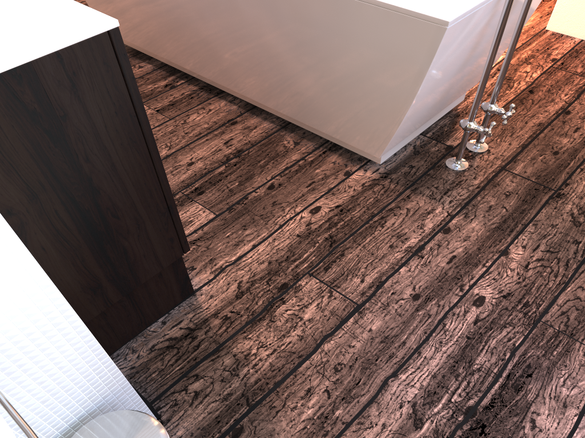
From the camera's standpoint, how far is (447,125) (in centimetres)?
217

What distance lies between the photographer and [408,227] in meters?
1.76

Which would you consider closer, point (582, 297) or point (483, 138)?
point (582, 297)

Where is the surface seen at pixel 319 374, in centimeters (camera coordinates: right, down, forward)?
(7, 37, 140)

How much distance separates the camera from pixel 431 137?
6.93 ft

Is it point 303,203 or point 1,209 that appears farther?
point 303,203

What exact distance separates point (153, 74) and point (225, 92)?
0.42 metres

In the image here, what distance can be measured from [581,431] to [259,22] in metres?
1.61

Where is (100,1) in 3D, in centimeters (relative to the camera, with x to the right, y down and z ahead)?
(-94, -117, 249)

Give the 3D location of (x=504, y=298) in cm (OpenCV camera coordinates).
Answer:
(65, 18, 154)

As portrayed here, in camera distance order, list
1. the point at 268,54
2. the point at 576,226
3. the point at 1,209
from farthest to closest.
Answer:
1. the point at 268,54
2. the point at 576,226
3. the point at 1,209

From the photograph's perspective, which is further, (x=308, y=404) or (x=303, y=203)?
(x=303, y=203)

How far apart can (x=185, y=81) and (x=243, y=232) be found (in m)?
1.11

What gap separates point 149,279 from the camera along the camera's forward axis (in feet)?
4.53

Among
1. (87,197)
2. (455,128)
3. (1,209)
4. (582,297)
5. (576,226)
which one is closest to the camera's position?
(1,209)

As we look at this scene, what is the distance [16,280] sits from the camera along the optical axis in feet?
2.37

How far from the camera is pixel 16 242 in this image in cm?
69

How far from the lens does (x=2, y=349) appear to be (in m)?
0.78

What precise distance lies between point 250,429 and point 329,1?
4.13ft

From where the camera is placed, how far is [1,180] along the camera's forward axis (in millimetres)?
883

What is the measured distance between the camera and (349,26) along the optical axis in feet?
5.08

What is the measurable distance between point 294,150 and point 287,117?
183mm

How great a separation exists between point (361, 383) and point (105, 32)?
104 cm
